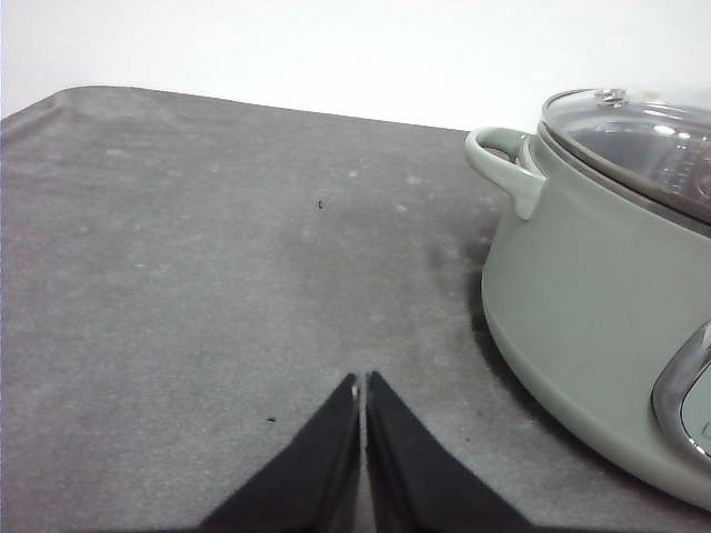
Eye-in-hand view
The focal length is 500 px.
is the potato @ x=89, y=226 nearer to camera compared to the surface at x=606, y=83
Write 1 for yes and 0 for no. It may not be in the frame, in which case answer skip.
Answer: skip
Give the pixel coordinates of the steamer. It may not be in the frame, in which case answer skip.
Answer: x=600, y=334
